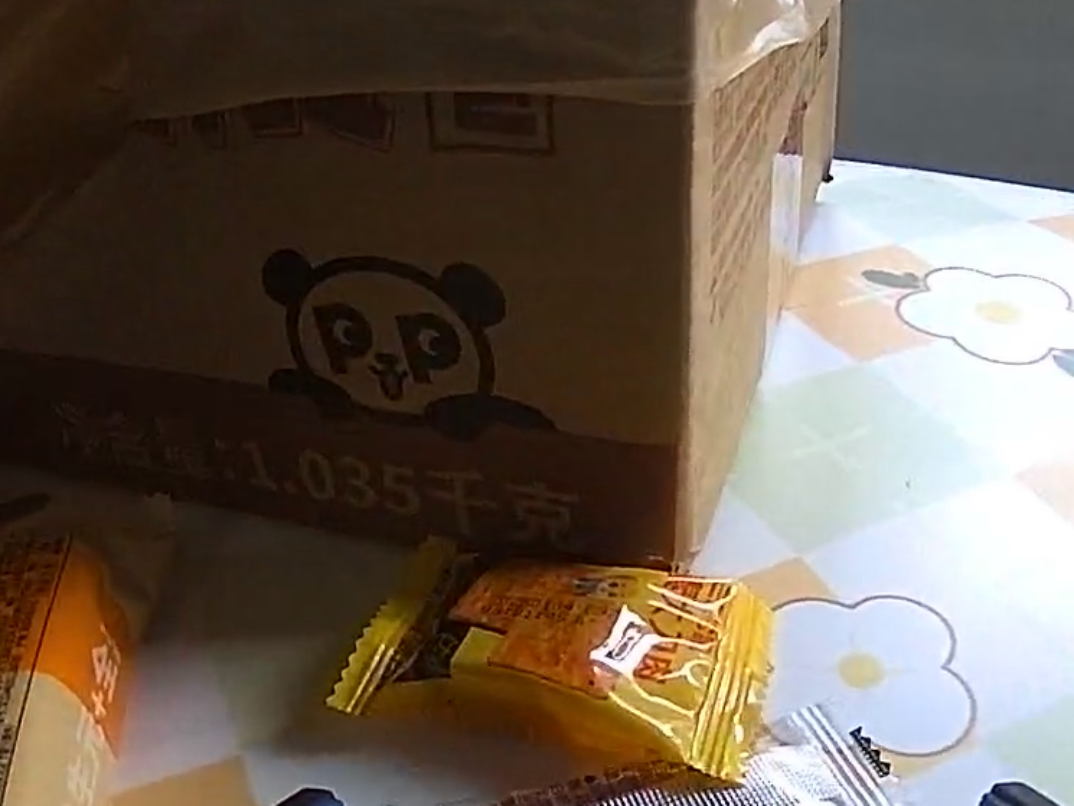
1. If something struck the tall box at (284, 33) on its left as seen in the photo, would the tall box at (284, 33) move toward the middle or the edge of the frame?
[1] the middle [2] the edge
1
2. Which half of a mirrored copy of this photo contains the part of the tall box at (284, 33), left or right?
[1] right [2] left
1
